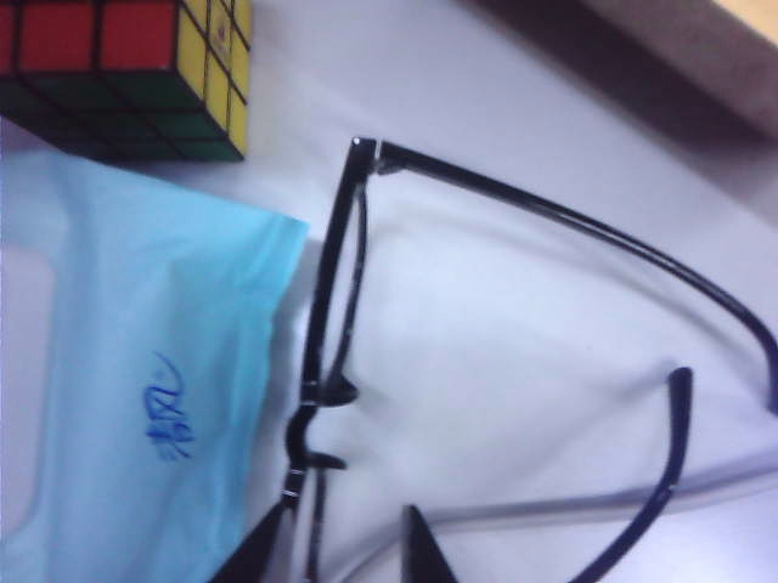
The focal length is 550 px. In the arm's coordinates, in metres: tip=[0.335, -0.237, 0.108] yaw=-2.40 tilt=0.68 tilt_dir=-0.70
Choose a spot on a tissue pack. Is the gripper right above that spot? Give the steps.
Tissue pack: pixel (134, 389)
Spot straight below the gripper: (393, 457)
Gap right in the image ≈ -0.060 m
Gap up in the image ≈ 0.019 m
Image right, in the arm's axes = (cos(yaw), sin(yaw)) = (cos(-2.40), sin(-2.40)) = (-0.737, -0.675)
Image up, in the arm's axes = (-sin(yaw), cos(yaw)) = (0.675, -0.737)
Move = gap right × image right + gap up × image up = -0.060 × (-0.737, -0.675) + 0.019 × (0.675, -0.737) = (0.057, 0.026) m
Target = tip + move = (0.335, -0.237) + (0.057, 0.026) = (0.392, -0.211) m
Distance to move = √(0.057² + 0.026²) = 0.063 m
Lined up (within 0.02 m)? 0.063 ≥ 0.02, so no
